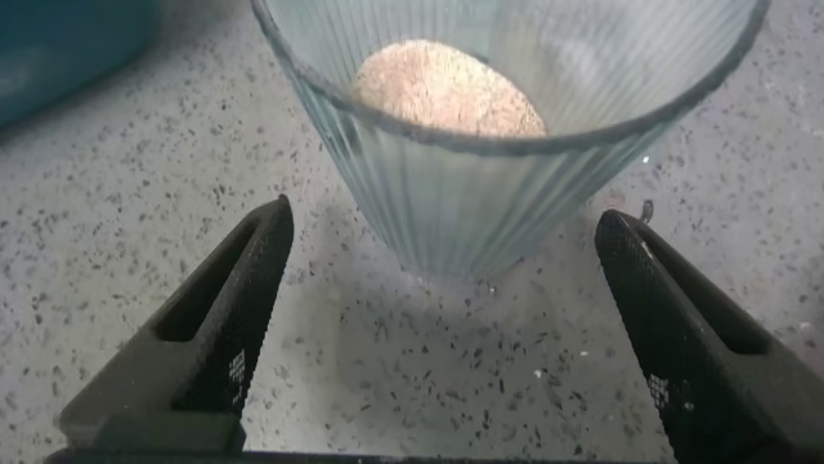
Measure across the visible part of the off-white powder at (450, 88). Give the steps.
Real size ≈ 6.3 cm
Endpoints: (361, 66), (535, 110)
Size in pixels = sqrt((535 - 361)^2 + (110 - 66)^2) = 179 px
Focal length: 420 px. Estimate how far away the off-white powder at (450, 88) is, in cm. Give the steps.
Depth = focal length * real size / size in pixels = 420 * 6.3 / 179 = 14.8 cm
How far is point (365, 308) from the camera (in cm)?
15.6
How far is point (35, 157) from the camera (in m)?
0.181
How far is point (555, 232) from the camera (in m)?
0.164
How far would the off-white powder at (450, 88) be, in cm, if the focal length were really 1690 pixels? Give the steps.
Depth = focal length * real size / size in pixels = 1690 * 6.3 / 179 = 59.5 cm
